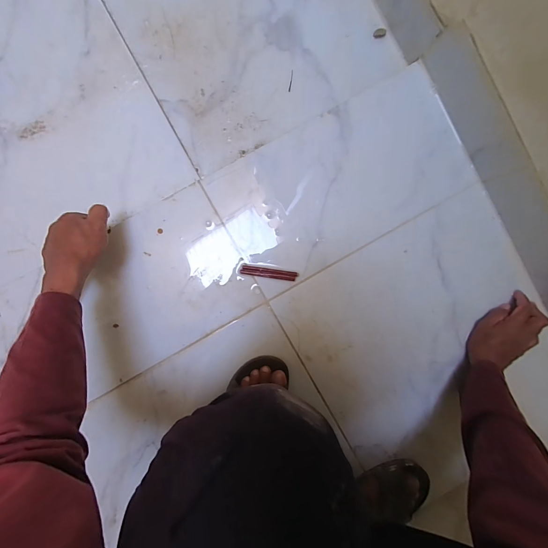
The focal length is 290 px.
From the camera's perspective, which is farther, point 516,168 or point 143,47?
point 143,47

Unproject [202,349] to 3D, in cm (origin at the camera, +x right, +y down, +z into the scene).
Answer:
(-13.1, 13.7, 53.0)

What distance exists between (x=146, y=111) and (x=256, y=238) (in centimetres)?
31.4

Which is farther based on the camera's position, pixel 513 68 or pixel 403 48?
pixel 403 48

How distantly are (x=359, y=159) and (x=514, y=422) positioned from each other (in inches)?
18.72

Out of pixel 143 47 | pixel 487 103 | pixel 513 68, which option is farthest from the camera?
pixel 143 47

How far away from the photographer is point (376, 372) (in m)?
0.548

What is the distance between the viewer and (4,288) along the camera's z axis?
1.639 feet

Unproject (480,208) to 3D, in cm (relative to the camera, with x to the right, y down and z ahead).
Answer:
(38.1, -12.0, 53.4)

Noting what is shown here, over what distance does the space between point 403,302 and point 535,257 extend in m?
0.245

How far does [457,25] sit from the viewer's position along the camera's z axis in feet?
1.453

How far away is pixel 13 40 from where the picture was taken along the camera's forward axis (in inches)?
20.56

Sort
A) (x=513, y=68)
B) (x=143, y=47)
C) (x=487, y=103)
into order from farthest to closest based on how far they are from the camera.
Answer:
(x=143, y=47)
(x=487, y=103)
(x=513, y=68)

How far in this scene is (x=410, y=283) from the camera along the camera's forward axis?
21.57 inches

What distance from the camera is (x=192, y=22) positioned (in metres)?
0.538

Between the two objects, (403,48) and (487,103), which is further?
(403,48)

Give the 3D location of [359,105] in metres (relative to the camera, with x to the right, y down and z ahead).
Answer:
(0.153, -0.304, 0.523)

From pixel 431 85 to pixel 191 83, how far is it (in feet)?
1.439

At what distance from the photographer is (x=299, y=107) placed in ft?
1.761

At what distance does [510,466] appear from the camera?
368mm

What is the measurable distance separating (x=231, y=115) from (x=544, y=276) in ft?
2.125

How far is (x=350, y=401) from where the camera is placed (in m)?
0.545

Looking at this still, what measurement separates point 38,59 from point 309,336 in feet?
2.292
